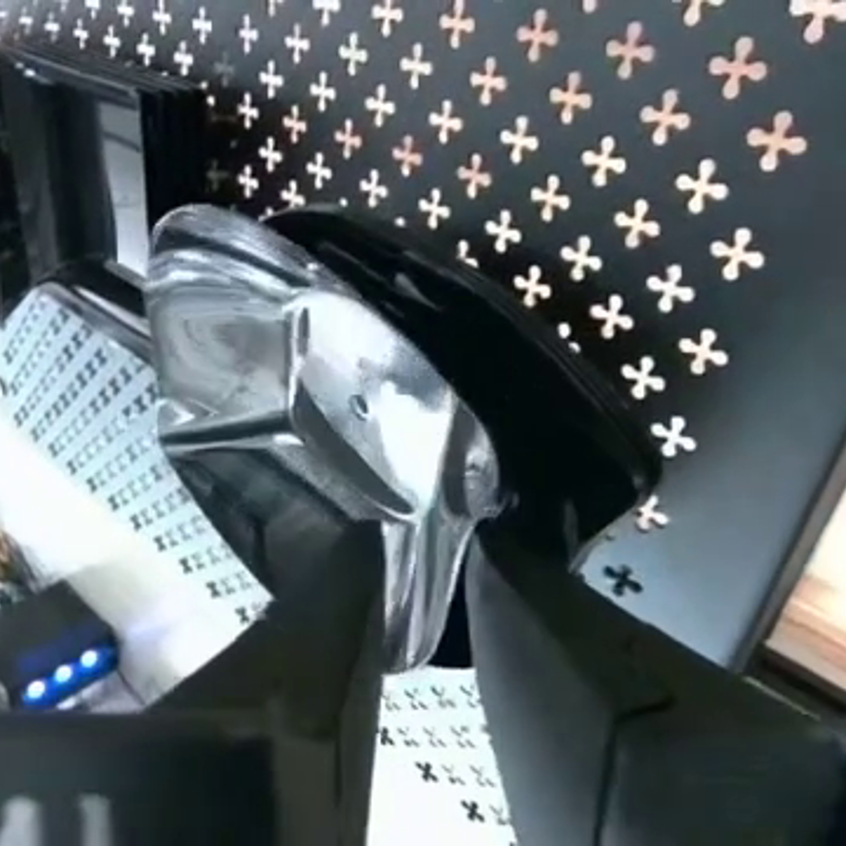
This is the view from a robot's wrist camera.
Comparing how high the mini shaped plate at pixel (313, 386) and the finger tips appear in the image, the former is higher.
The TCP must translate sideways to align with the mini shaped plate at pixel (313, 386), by 1.9 centimeters to the left.
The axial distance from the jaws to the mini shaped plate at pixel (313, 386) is 2.0 centimeters.
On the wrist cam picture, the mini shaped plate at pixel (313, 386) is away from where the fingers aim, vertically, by 2.0 centimeters up.
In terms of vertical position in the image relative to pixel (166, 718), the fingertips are further up.
